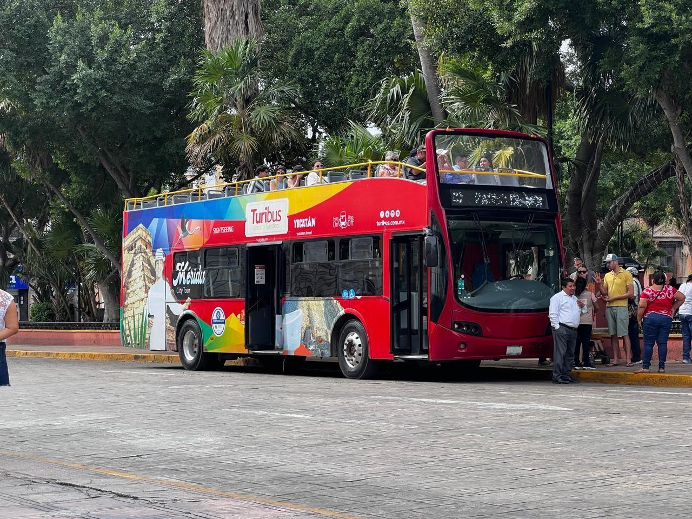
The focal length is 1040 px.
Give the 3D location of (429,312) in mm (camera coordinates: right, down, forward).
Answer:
(1314, 829, 16344)

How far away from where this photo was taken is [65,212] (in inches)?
1478

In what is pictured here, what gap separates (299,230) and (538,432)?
976 centimetres

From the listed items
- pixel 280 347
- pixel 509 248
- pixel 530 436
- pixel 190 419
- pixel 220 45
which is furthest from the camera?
pixel 220 45

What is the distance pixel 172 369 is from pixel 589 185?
11071mm

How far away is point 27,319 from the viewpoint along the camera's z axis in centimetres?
6400

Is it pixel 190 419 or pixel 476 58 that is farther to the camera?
pixel 476 58

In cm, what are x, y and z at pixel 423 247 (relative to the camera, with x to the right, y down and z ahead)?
(123, -19, 1655)

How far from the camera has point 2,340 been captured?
899cm

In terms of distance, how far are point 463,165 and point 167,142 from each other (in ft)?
51.8

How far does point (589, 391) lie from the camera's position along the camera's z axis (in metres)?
14.4

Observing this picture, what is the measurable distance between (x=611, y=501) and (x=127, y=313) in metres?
18.9

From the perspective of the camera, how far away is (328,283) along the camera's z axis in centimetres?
1852

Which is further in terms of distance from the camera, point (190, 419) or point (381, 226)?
point (381, 226)

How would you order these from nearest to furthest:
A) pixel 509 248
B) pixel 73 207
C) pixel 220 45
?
1. pixel 509 248
2. pixel 220 45
3. pixel 73 207

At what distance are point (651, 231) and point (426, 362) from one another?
50.3 meters

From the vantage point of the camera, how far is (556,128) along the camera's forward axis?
136 feet

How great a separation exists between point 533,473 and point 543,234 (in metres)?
9.73

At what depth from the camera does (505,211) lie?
16781 mm

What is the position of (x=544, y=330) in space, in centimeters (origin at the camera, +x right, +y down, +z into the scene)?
(324, 115, 1700)

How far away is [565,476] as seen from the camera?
7.67 m

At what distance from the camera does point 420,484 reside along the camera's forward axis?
755cm

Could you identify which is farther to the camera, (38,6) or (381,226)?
(38,6)
